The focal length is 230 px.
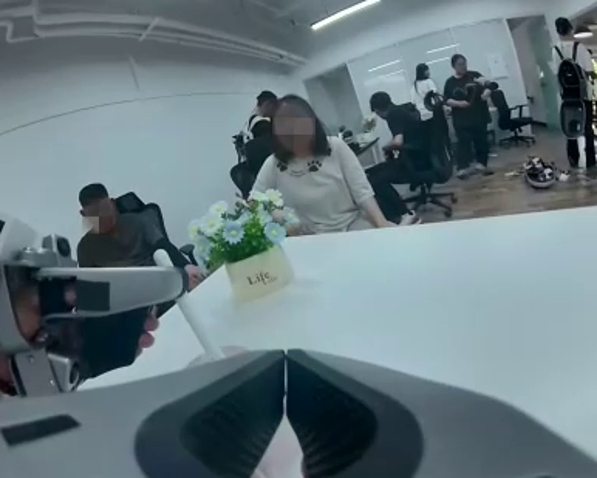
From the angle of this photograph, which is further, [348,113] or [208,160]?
[348,113]

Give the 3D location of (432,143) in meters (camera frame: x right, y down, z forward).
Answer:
(1.157, -0.813, 1.791)

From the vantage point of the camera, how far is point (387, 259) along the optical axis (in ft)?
1.35

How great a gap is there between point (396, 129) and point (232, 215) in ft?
6.84

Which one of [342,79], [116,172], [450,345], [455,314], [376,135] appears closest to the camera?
[450,345]

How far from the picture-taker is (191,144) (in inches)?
104.51

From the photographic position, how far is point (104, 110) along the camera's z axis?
70.08 inches

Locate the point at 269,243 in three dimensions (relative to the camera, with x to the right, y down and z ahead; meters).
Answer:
(-0.049, 0.008, 0.398)

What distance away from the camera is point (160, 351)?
351 mm

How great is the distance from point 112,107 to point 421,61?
5149mm

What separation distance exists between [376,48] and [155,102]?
429.2 cm

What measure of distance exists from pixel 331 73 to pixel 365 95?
0.92m

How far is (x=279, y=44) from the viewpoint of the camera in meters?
3.82

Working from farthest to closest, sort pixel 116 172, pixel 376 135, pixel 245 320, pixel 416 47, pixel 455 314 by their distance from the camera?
pixel 416 47 → pixel 376 135 → pixel 116 172 → pixel 245 320 → pixel 455 314

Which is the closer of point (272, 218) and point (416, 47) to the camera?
point (272, 218)

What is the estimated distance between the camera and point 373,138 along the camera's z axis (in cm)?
269.5

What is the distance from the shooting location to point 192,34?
213.7 cm

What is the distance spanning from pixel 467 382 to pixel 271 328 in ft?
0.85

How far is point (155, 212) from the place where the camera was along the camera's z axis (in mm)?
1655

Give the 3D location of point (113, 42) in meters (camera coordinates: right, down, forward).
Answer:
(-2.110, -2.306, 1.737)

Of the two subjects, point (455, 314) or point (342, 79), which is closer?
point (455, 314)

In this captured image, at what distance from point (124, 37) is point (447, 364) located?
3.76 m

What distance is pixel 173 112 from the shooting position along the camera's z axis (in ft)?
8.05
